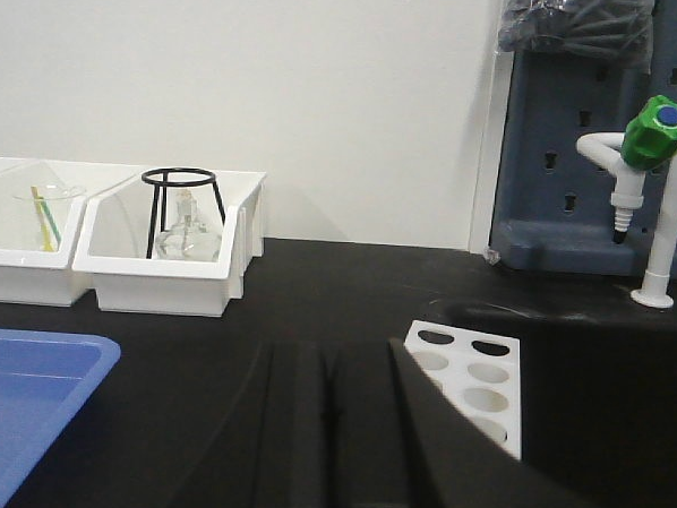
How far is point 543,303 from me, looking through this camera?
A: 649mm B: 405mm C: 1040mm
A
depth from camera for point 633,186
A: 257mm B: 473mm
B
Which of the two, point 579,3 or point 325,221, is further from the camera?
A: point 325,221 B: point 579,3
A
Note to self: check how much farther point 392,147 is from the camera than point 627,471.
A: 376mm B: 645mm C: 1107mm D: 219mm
A
